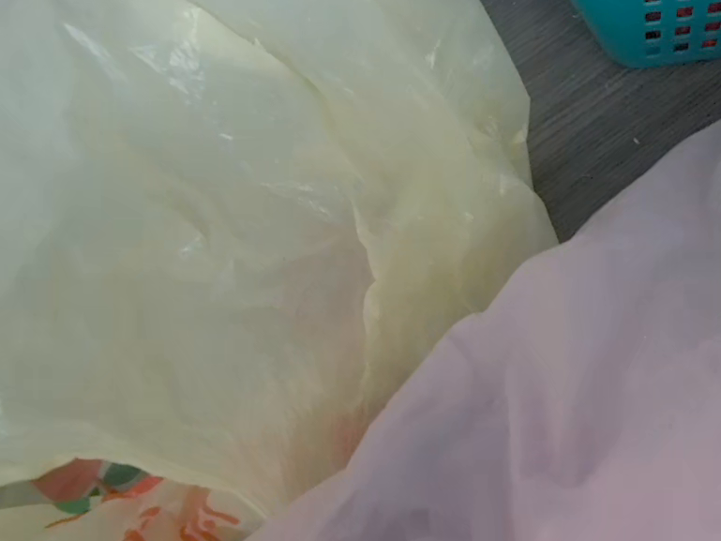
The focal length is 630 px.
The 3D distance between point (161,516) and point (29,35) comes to 15 cm.
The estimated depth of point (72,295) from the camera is 20 cm.
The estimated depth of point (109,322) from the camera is 20 cm.
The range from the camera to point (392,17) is 22 cm.
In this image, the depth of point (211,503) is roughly 25 cm.
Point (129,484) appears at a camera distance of 26 cm.
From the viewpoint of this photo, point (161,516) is 25 cm away.
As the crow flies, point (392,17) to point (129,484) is 18 cm.
